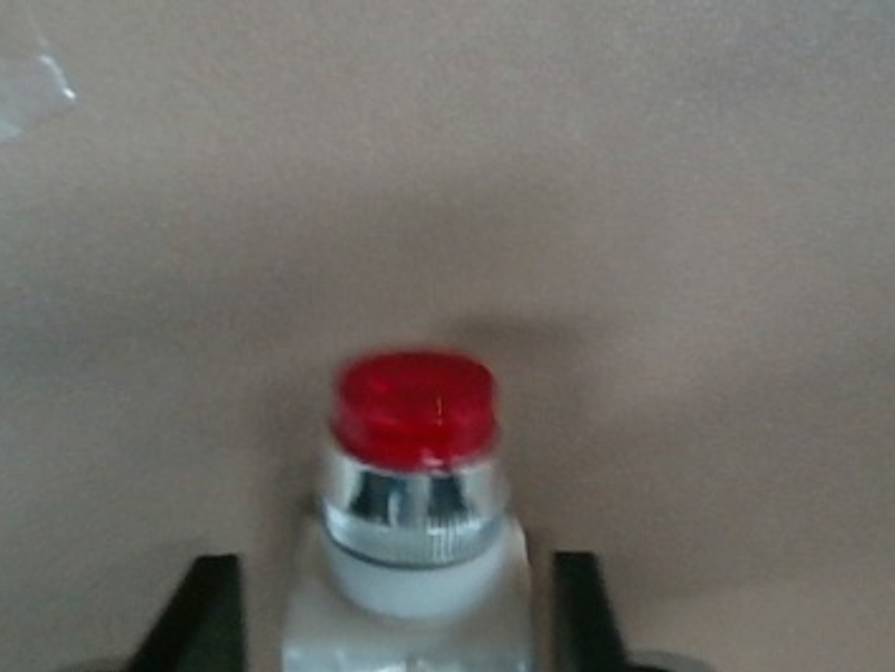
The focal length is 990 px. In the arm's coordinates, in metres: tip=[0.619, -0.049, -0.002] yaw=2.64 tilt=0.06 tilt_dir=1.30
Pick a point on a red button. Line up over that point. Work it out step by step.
Red button: pixel (409, 579)
Going straight down, the gripper lands at: (397, 605)
Gap right in the image: about 0.003 m
Gap up in the image: about 0.017 m
Image right, in the arm's axes = (cos(yaw), sin(yaw)) = (cos(2.64), sin(2.64)) = (-0.877, 0.481)
Image up, in the arm's axes = (-sin(yaw), cos(yaw)) = (-0.481, -0.877)
Move = gap right * image right + gap up * image up = 0.003 * (-0.877, 0.481) + 0.017 * (-0.481, -0.877) = (-0.011, -0.013) m
New position = tip + move = (0.619, -0.049) + (-0.011, -0.013) = (0.608, -0.062) m
Distance to move = sqrt((-0.011)^2 + (-0.013)^2) = 0.017 m
Lined up to begin with (within 0.02 m)? 0.017 < 0.02, so yes
